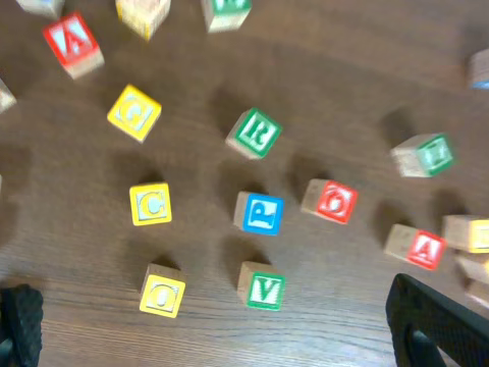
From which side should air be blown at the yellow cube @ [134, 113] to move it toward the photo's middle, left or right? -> left
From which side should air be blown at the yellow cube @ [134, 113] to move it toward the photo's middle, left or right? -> left
